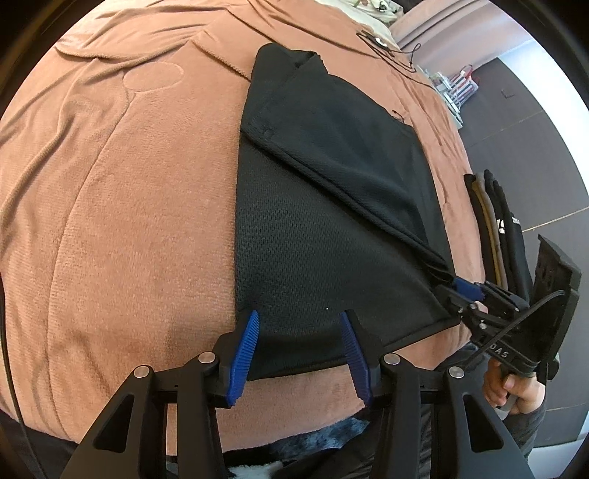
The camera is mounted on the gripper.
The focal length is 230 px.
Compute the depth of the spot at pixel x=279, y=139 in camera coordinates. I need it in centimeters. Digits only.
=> 14.4
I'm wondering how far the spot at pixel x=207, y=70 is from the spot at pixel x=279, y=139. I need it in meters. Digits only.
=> 0.116
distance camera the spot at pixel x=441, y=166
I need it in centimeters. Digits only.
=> 35.0
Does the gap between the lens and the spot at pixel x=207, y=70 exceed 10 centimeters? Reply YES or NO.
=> YES
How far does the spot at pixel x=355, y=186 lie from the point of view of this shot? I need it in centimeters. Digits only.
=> 16.3
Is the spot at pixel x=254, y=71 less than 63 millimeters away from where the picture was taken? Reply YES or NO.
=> NO
